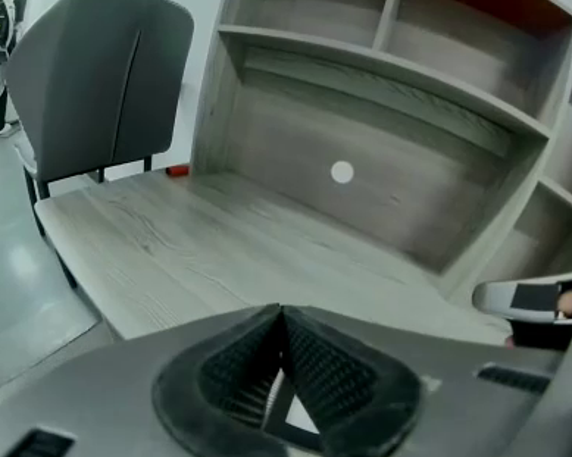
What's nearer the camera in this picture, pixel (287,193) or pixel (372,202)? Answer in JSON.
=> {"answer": "pixel (372,202)"}
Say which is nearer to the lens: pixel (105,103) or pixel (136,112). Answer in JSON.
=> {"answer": "pixel (105,103)"}
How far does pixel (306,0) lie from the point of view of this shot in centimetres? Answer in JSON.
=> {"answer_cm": 33.1}
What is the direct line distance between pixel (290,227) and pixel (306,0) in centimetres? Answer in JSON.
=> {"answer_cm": 49.8}
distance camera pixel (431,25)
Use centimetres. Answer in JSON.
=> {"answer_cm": 27.5}
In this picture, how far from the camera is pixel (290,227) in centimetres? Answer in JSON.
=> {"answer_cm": 44.1}
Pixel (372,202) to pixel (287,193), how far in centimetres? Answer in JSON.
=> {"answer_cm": 20.7}
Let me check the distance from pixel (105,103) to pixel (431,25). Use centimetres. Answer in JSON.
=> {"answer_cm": 67.0}
